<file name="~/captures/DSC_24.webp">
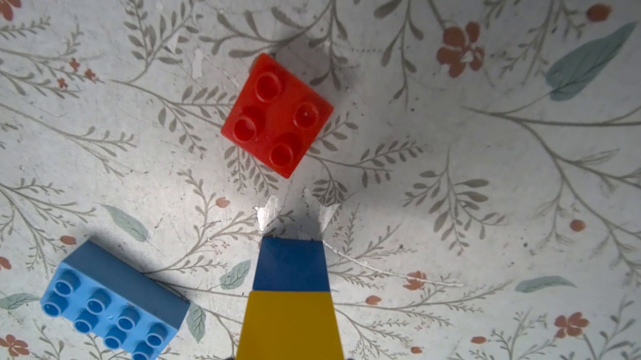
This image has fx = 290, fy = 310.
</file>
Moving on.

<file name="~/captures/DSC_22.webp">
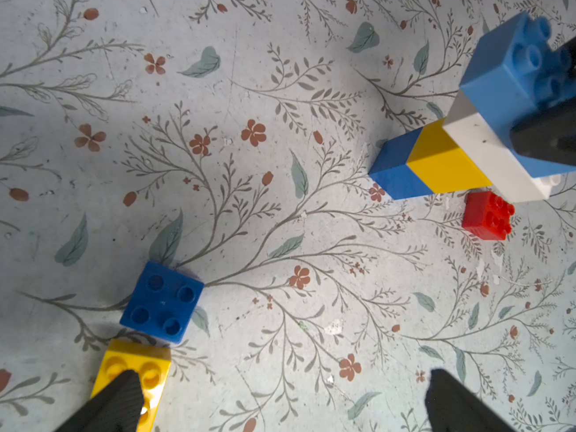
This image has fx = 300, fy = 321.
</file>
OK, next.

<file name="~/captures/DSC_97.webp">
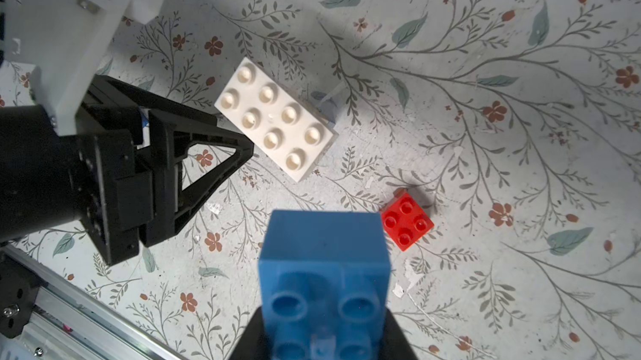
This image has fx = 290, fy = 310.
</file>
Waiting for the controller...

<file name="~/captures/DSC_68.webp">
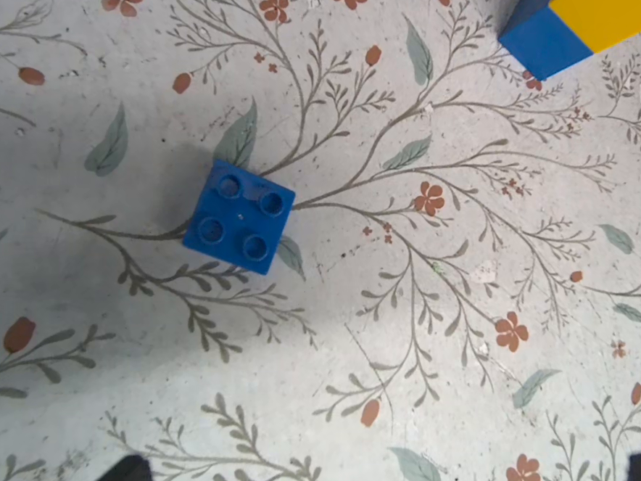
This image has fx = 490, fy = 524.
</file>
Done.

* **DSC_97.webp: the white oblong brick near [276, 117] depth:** 0.153 metres
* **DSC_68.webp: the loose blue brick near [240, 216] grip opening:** 0.032 metres
